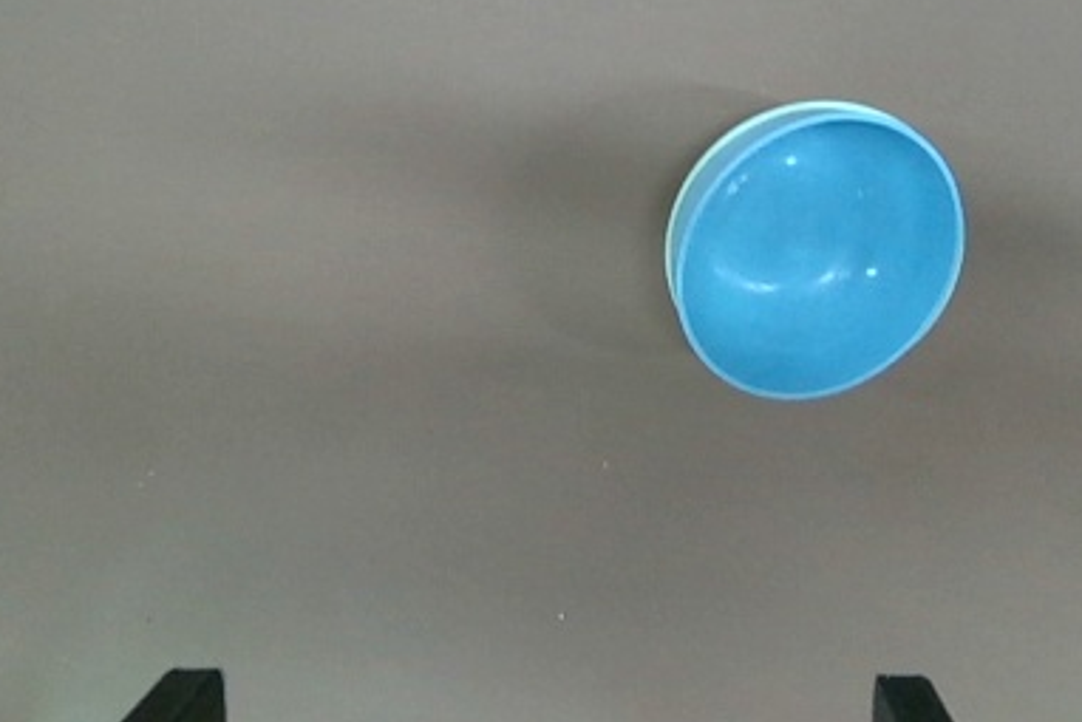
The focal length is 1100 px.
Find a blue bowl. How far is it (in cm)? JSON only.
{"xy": [819, 250], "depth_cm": 53.6}
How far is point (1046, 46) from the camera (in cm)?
52.0
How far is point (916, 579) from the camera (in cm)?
62.1
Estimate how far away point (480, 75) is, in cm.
51.2
